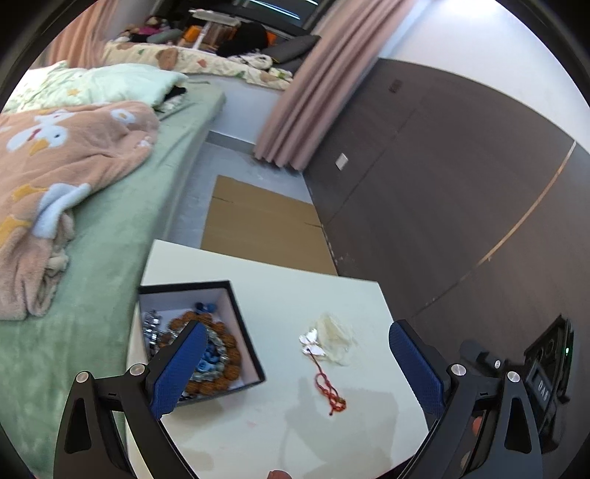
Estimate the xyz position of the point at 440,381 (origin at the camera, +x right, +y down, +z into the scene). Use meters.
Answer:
(0.050, 0.044, 0.059)

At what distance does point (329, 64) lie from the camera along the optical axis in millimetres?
1042

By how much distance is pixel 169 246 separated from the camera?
0.29m

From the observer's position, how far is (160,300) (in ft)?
0.68

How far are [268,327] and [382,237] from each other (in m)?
0.79

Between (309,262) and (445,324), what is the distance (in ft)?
2.29

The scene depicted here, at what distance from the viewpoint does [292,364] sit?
27.2 cm

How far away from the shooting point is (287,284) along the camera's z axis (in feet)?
1.18

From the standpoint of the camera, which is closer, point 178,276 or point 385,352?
point 178,276

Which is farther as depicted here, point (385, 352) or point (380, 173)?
point (380, 173)

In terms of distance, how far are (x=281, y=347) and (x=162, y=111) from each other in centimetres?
77.3

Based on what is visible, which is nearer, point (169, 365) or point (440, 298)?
point (169, 365)

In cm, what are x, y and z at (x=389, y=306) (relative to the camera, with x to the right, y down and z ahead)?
(36.7, 19.7, 83.3)

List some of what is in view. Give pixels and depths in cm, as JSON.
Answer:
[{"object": "white table", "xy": [295, 295], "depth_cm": 35.3}, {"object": "sheer pouch", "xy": [336, 334], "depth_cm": 33.0}, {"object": "black jewelry box", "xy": [245, 337], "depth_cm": 21.2}, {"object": "green sheet", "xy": [111, 228], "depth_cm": 25.2}, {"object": "dark wall panel", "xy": [461, 192], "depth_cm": 62.3}, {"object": "white butterfly charm", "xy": [312, 343], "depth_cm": 30.4}]

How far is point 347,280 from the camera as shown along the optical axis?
1.434 ft

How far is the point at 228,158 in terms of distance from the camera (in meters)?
1.43

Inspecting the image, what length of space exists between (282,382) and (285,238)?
0.94 meters

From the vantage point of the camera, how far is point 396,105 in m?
0.94
